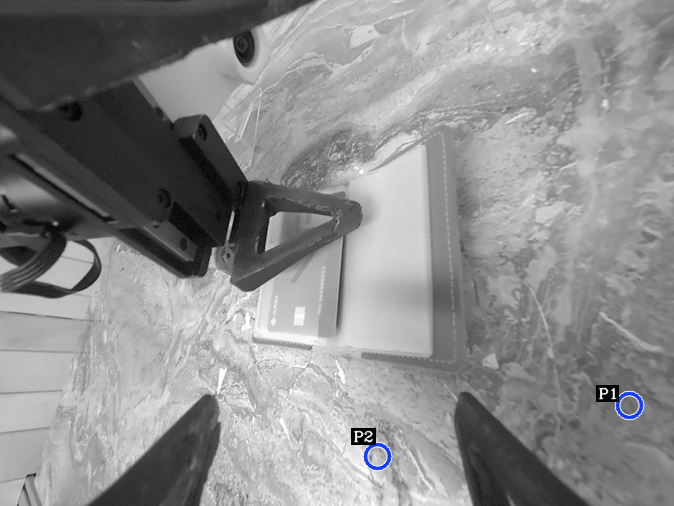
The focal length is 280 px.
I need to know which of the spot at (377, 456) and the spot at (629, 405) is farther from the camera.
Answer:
The spot at (377, 456).
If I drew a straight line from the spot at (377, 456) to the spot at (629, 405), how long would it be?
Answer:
10.0 centimeters.
